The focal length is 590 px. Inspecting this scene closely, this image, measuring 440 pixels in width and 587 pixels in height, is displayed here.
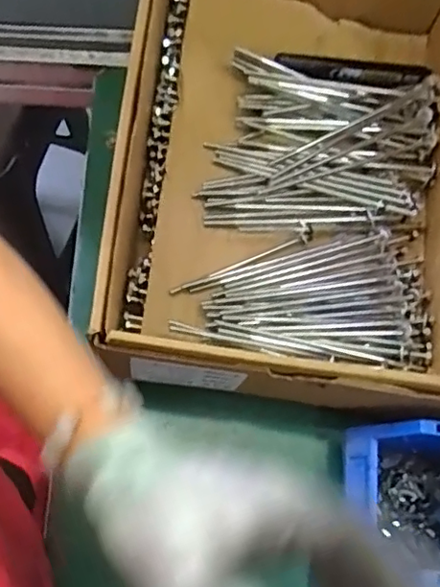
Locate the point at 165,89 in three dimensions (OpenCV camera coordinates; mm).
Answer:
(-49, -167, 531)

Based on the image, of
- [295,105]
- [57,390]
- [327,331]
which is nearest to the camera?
[57,390]

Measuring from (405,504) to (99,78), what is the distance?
460mm

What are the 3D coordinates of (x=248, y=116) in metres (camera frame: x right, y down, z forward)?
(0.020, -0.139, 0.516)

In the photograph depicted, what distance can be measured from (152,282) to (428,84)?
0.934 feet

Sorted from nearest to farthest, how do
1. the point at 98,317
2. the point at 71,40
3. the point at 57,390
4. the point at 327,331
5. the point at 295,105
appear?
the point at 57,390 < the point at 98,317 < the point at 327,331 < the point at 295,105 < the point at 71,40

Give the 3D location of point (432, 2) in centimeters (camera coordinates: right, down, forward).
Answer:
(17.4, -23.8, 57.4)

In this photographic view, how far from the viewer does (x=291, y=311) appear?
464 millimetres

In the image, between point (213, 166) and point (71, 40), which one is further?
point (71, 40)

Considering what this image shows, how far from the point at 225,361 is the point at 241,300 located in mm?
81

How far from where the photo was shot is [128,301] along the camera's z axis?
0.459 meters

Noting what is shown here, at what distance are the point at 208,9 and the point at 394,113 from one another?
18.0 centimetres

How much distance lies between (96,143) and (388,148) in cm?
25.0

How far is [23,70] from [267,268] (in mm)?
318

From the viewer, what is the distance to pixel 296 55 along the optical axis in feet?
1.791

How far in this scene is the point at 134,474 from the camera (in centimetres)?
24.7

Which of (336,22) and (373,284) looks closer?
(373,284)

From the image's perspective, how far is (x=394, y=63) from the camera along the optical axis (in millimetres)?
569

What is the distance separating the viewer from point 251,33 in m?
0.550

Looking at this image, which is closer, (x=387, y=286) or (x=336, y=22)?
(x=387, y=286)

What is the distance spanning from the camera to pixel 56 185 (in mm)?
1257

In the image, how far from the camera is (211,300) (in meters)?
0.456

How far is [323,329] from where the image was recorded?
0.463m
